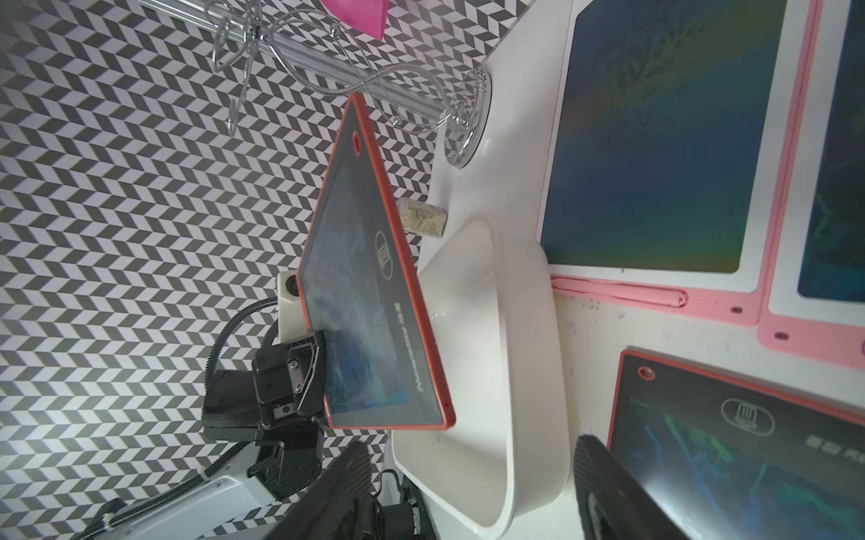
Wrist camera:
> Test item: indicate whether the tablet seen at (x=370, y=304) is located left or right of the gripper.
left
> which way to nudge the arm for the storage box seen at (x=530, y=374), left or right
right
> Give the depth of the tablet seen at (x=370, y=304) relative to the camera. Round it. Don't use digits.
six inches
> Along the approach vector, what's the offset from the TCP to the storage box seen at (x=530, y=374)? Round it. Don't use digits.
four inches
